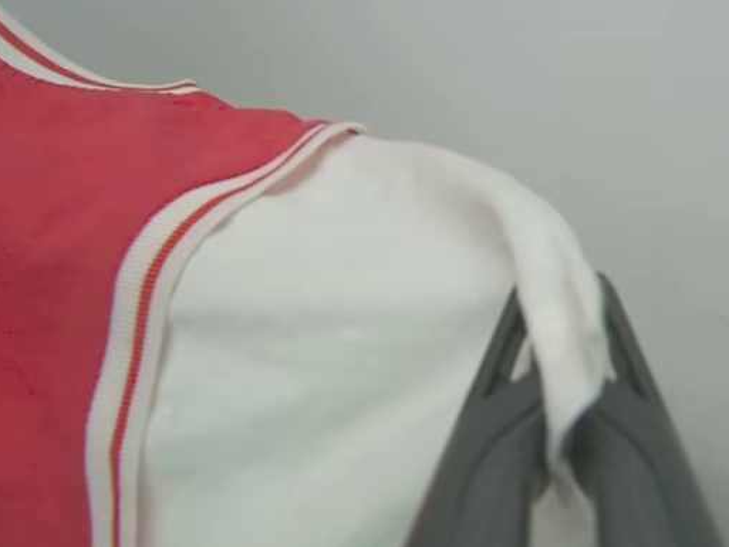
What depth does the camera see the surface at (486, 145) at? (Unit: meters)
0.522 meters

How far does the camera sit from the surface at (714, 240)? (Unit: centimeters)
47.0 centimeters

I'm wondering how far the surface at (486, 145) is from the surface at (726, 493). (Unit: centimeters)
39.0 centimeters

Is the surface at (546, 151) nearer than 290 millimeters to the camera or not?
no

